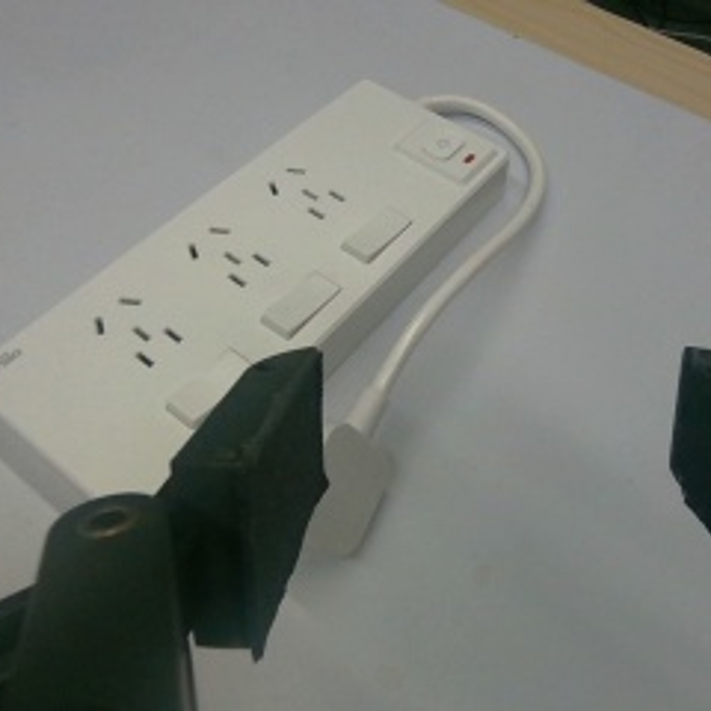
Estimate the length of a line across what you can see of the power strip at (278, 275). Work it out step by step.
Physical size ≈ 22.5 cm
Edges: (14, 470), (470, 134)
Size in pixels = √((470 − 14)² + (470 − 134)²) = 566 px
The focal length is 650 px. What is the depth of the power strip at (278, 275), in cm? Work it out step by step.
Distance from the camera = focal length × physical size / size in pixels = 650 × 22.5 / 566 = 25.8 cm
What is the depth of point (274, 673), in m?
0.20
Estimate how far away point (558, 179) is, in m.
0.32
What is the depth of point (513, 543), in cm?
22.0
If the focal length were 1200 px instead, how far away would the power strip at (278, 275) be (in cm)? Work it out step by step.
Distance from the camera = focal length × physical size / size in pixels = 1200 × 22.5 / 566 = 47.7 cm
